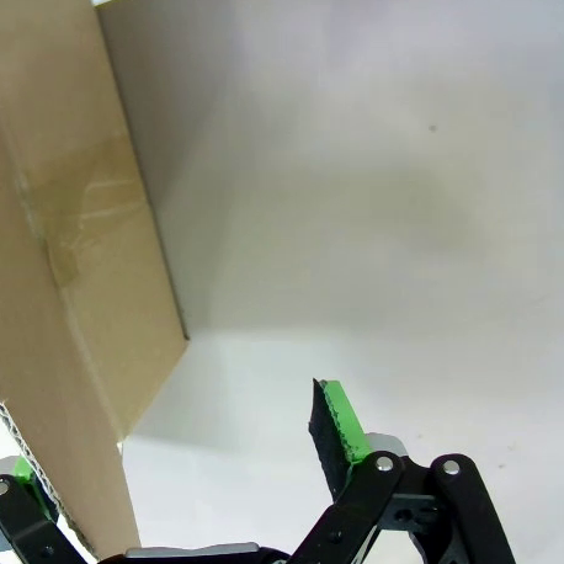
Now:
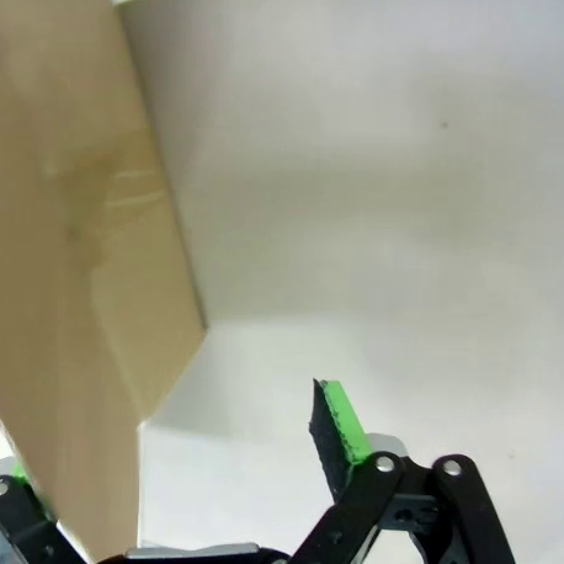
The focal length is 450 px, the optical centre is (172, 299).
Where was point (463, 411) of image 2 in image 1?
[454, 421]
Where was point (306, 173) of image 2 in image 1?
[290, 179]
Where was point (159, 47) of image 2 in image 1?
[137, 50]
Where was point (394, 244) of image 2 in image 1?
[382, 253]
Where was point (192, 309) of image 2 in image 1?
[175, 320]
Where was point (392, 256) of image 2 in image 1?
[380, 265]
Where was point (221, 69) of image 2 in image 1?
[201, 73]
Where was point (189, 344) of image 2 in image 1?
[171, 356]
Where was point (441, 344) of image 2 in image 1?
[431, 354]
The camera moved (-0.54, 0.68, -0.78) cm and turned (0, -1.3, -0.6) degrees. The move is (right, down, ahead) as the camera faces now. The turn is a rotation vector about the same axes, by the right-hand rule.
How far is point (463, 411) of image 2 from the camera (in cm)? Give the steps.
Same point in image 1: (454, 421)
Lens distortion: too large to triangulate
Estimated depth: about 25.6 cm
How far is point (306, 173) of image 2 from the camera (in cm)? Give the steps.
Same point in image 1: (290, 179)
Lens distortion: too large to triangulate
Estimated depth: about 23.3 cm
